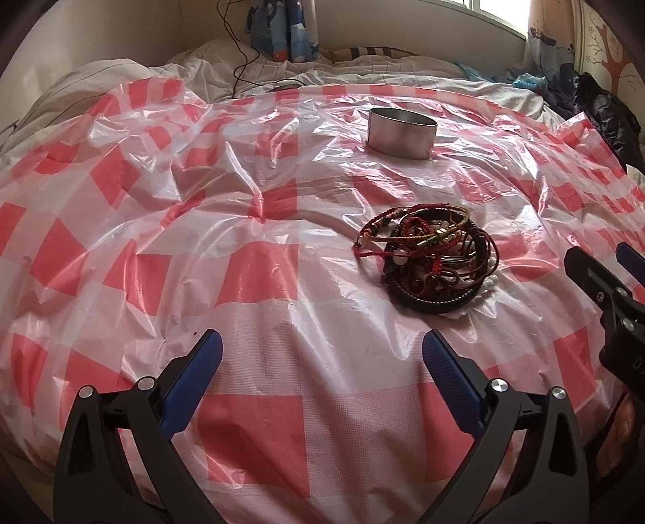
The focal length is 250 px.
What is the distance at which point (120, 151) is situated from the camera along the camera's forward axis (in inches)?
7.31

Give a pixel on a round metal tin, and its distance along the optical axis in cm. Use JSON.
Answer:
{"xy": [400, 133], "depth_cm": 26.9}

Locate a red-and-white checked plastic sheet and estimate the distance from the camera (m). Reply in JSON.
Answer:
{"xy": [258, 282], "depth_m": 0.152}

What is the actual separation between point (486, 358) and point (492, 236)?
0.405 feet

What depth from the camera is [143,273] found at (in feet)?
0.536

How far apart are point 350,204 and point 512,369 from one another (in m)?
0.187

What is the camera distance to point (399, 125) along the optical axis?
261 mm

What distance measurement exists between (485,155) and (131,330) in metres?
0.444

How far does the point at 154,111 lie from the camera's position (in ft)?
0.993

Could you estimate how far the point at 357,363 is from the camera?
11.3 cm

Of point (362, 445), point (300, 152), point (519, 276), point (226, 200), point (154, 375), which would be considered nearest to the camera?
point (362, 445)

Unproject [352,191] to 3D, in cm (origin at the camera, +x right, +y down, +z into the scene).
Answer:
(3.1, -6.9, 23.3)

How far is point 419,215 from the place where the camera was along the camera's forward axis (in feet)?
0.562

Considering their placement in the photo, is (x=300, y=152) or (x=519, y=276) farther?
(x=300, y=152)

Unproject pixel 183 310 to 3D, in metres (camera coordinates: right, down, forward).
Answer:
(-0.094, 0.032, 0.149)

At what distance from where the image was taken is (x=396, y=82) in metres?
0.592

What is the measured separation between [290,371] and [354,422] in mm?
40

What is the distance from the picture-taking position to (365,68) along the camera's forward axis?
672 mm

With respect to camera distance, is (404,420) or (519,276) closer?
(404,420)
